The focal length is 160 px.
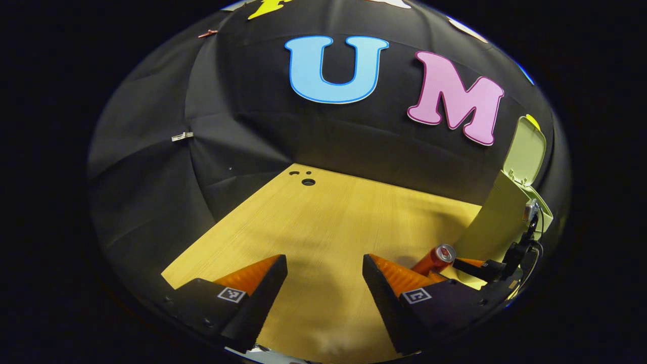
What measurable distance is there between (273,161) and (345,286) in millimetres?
628

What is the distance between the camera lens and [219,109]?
0.520 metres

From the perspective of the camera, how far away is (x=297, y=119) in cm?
53.8

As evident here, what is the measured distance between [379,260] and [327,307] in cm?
21.1

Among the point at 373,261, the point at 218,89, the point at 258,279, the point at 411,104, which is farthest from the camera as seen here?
the point at 218,89

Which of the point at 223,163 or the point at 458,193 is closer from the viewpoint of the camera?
the point at 458,193

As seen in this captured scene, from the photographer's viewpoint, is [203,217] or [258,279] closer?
[258,279]

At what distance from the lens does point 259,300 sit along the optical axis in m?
0.076

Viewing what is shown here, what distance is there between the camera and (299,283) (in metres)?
0.275

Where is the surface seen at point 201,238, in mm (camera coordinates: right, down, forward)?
(-329, 160, 320)

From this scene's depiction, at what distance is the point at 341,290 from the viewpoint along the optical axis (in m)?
0.267

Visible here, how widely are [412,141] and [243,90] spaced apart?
2.220ft

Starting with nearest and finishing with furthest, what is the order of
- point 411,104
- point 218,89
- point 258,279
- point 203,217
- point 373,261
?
point 258,279, point 373,261, point 411,104, point 218,89, point 203,217

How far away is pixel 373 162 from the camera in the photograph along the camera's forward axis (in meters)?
0.584

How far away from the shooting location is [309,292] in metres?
0.256

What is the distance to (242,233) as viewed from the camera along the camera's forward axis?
37.1 cm

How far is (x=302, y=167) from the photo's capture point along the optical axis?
2.471 feet

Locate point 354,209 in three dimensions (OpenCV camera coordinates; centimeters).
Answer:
(9.9, 8.4, 51.5)

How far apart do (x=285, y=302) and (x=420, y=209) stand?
0.557 meters

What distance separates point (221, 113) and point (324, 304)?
822 millimetres

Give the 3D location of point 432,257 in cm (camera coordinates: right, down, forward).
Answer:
(21.4, 15.9, 23.7)

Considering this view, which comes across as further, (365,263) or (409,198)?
(409,198)

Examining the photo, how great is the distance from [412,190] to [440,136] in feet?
1.034
